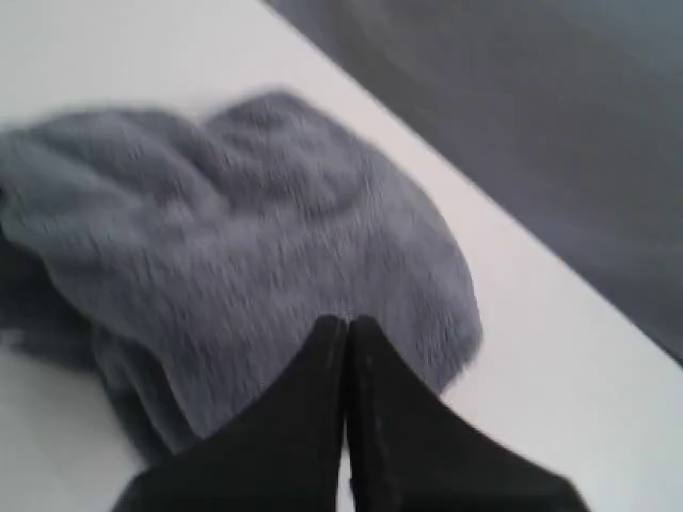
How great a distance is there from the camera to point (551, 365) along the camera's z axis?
12.80 inches

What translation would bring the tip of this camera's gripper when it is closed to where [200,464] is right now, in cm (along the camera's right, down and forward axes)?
(-1.7, -0.8, -6.1)

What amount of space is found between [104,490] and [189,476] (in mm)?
237

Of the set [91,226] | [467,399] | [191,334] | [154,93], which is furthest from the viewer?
[154,93]

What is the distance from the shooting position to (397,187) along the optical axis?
25.4 centimetres

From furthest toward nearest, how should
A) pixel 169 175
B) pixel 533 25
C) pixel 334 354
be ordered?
pixel 533 25 > pixel 169 175 > pixel 334 354

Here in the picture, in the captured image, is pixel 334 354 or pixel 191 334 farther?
pixel 191 334

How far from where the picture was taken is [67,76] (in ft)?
1.169

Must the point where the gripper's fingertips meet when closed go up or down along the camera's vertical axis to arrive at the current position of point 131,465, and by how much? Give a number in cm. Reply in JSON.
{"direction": "down", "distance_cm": 7.9}

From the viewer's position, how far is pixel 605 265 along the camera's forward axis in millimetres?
967

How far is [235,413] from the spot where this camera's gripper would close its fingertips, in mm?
67

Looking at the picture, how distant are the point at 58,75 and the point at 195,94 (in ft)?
0.293

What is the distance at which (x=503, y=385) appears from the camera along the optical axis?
0.313m

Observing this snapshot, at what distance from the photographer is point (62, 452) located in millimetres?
254

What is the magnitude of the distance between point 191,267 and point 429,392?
0.117 m

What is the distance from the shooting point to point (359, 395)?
3.45 inches

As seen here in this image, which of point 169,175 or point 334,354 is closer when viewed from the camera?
point 334,354

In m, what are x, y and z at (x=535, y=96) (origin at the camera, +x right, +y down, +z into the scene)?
(0.313, -0.220, 0.850)

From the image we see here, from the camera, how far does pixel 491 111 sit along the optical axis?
3.056 ft

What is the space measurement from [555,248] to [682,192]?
28.0cm

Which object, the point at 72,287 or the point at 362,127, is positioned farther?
the point at 362,127

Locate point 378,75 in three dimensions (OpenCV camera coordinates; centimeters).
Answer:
(7.8, -32.6, 108.5)

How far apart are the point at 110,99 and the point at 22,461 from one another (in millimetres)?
223

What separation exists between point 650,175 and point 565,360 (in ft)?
1.942

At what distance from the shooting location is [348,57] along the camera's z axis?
111.9cm

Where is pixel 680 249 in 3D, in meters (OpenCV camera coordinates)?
(0.538, 0.024, 0.840)

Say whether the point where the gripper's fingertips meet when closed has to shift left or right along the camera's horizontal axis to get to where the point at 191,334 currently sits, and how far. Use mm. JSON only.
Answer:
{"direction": "left", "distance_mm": 50}
